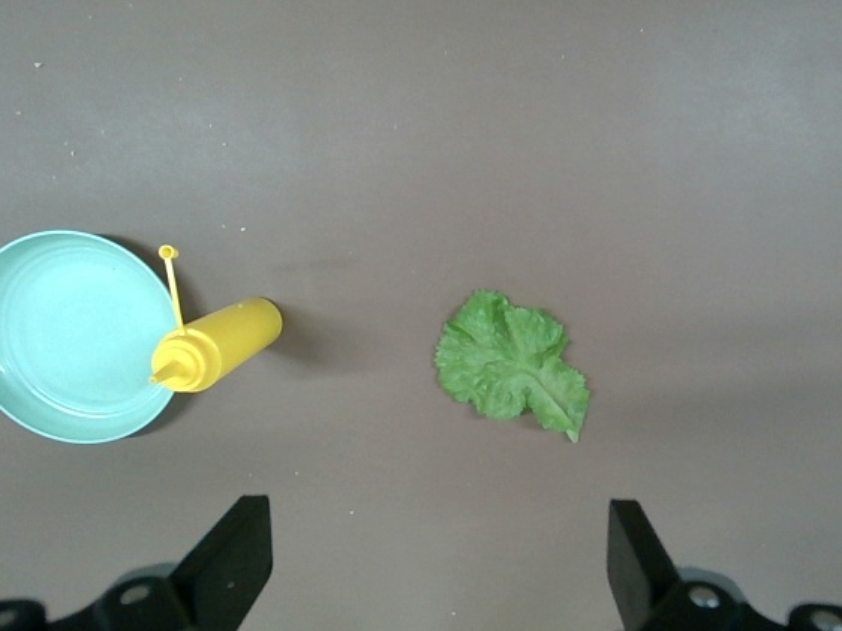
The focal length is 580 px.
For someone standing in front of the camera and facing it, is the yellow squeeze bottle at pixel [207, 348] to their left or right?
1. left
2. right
2
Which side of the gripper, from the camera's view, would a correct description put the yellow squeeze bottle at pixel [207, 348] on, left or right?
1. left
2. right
1
